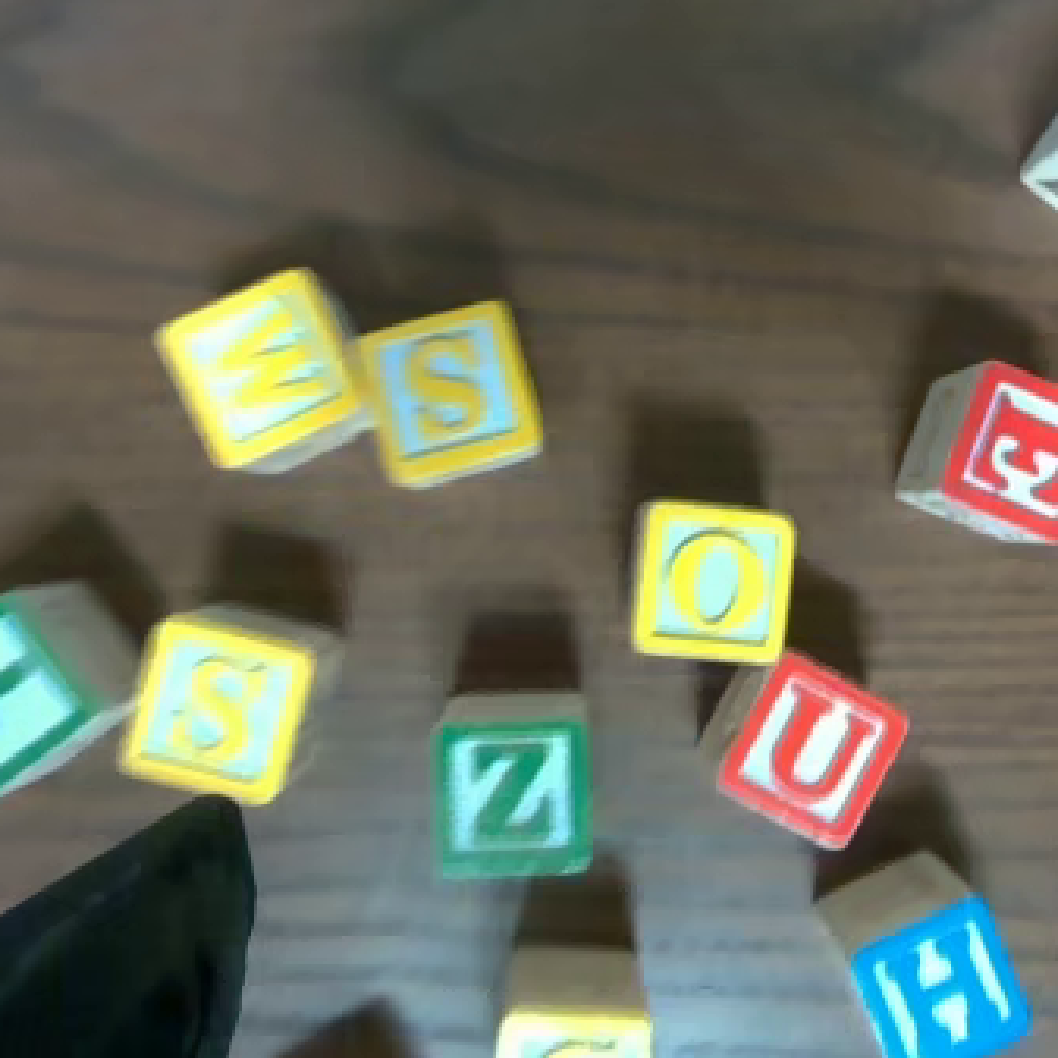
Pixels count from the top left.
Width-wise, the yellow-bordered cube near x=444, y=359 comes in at 0.030 m.
